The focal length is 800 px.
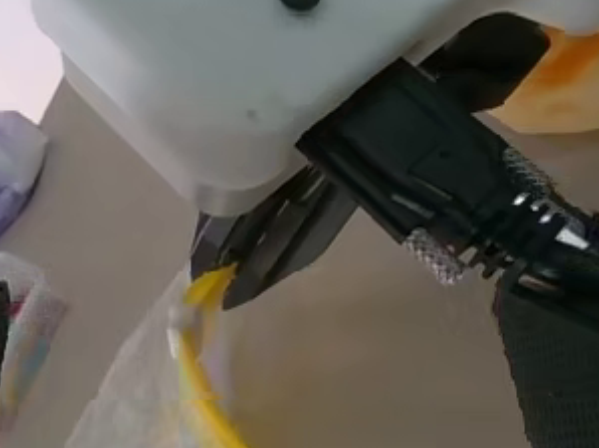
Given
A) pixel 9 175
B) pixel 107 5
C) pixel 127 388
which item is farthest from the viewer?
pixel 9 175

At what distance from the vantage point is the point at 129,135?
111 mm

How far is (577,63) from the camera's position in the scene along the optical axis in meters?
0.23

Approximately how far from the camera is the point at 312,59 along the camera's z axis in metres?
0.10

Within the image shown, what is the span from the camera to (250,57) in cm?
10.3

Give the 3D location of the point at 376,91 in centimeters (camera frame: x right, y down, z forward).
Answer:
(1.0, -1.8, 11.0)

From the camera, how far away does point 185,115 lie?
0.10 m

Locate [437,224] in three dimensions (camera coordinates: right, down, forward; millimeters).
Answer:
(18, 0, 108)

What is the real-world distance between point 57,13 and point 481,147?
0.195 feet

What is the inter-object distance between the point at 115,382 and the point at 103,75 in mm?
259

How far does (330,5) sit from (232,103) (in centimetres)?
2.1

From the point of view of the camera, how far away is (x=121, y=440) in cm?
31.7

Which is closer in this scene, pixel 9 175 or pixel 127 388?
pixel 127 388

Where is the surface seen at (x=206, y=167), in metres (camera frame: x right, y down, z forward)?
(-0.012, -0.007, 0.104)

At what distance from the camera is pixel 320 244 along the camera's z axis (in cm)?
20.6

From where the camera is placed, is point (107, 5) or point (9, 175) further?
point (9, 175)

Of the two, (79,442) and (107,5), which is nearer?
(107,5)

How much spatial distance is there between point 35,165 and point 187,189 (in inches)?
22.29

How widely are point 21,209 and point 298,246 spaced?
1.599 feet

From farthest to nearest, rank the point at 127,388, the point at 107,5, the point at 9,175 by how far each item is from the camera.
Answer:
the point at 9,175 → the point at 127,388 → the point at 107,5

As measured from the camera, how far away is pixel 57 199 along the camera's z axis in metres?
0.58

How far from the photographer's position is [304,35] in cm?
10.6
